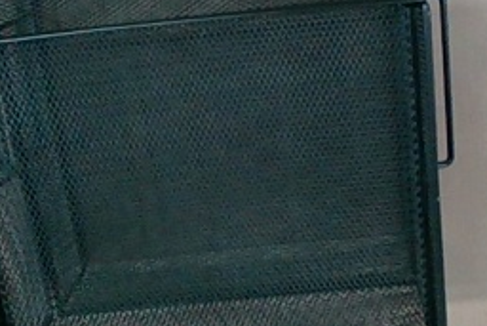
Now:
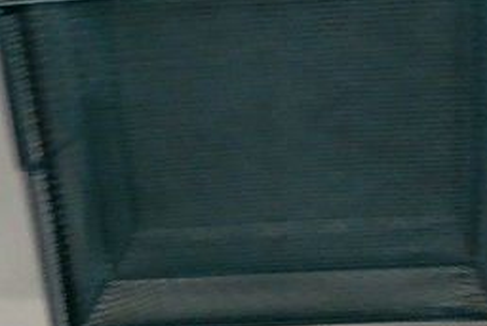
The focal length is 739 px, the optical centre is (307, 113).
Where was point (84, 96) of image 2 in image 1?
[16, 136]
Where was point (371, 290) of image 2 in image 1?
[307, 315]
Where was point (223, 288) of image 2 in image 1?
[163, 320]
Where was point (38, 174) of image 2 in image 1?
out of view
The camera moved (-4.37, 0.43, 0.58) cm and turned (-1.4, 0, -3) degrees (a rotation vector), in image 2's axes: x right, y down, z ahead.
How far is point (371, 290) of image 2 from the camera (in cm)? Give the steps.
Same point in image 1: (307, 315)
Lens distortion: small
Without the rotation = (307, 315) rotated by (1.4, 0, 3) degrees = (297, 295)
Disparity in x = 297 - 371 = -74 px
Pixels from centre = 297 - 307 = -10 px
Depth = (focal length * move right - pixels from centre * move ahead) / disparity = (739 * (-4.37) - (-10) * 0.58) / (-74) = (-3229.43 - (-5.8)) / (-74) = -3223.63 / (-74) = 43.6 cm
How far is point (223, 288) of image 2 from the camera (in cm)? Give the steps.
Same point in image 1: (163, 320)
Lens distortion: small
Without the rotation = (163, 320) rotated by (1.4, 0, 3) degrees = (154, 293)
Disparity in x = 154 - 223 = -69 px
Pixels from centre = 154 - 307 = -153 px
Depth = (focal length * move right - pixels from centre * move ahead) / disparity = (739 * (-4.37) - (-153) * 0.58) / (-69) = (-3229.43 - (-88.74)) / (-69) = -3140.69 / (-69) = 45.5 cm
